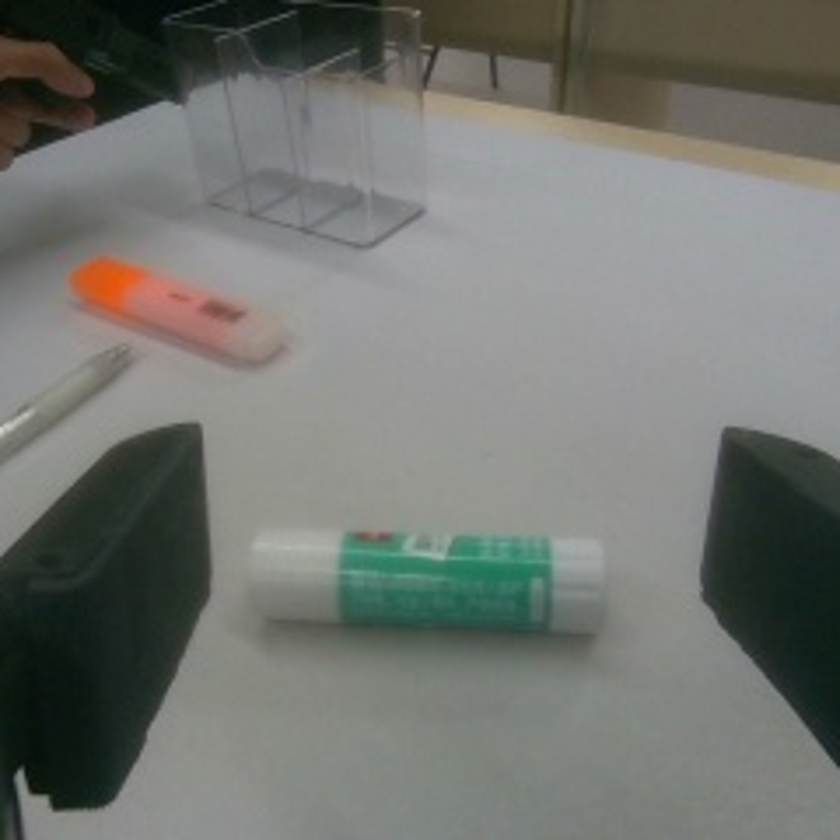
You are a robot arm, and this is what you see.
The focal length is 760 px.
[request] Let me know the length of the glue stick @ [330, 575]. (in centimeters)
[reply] close to 9.4 cm
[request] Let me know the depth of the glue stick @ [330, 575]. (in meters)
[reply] About 0.204 m.
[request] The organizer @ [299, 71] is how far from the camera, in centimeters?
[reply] Estimated at 38.5 cm.
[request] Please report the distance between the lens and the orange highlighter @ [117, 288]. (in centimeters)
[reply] 35.5 cm from the camera.
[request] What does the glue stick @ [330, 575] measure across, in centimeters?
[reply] roughly 2.3 cm
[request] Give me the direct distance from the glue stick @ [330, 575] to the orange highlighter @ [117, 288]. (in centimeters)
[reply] Best guess: 21.4 cm.
